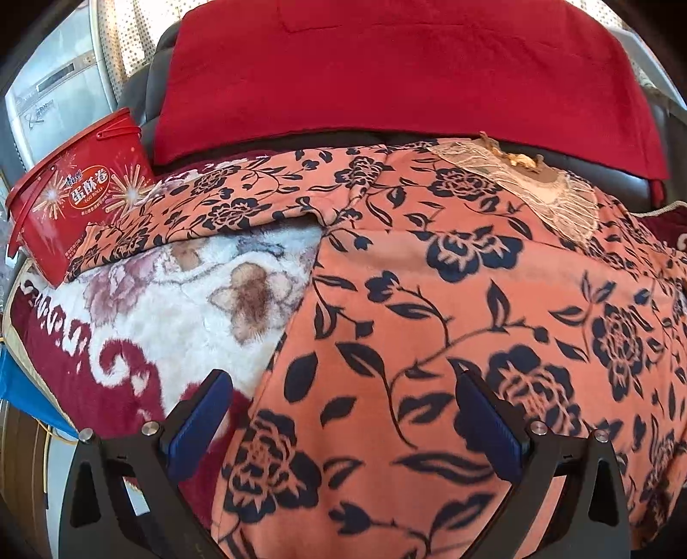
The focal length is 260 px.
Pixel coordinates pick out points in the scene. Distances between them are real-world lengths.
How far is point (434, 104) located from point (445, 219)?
283 millimetres

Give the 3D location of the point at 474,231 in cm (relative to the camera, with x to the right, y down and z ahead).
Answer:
(10.4, -4.7, 18.5)

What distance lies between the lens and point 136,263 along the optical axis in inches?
8.46

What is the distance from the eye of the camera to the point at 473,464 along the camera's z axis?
9.6cm

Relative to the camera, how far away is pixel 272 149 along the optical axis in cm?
41.9

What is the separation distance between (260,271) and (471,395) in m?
0.18

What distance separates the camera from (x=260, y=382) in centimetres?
15.0

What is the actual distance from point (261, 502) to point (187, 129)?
2.079 ft

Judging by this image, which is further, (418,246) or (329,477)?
(418,246)

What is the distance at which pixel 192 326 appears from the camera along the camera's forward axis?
0.576 ft

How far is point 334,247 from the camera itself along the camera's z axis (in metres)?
0.21

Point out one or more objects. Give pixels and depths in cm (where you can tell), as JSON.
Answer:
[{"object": "plush blanket", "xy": [141, 309], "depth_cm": 18.1}, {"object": "red egg-roll tub", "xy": [76, 202]}, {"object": "lace panel", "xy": [554, 198]}, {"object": "red cushion", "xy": [386, 73], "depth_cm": 32.5}, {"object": "orange floral garment", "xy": [451, 275], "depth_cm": 16.0}]

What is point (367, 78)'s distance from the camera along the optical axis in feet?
1.10

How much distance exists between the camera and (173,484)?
0.140 ft

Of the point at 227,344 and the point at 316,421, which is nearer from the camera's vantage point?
the point at 316,421

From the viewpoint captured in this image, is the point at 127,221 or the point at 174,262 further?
the point at 127,221

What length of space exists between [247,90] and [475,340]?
54.5 cm

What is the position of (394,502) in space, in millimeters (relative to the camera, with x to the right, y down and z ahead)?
(25, 102, 95)
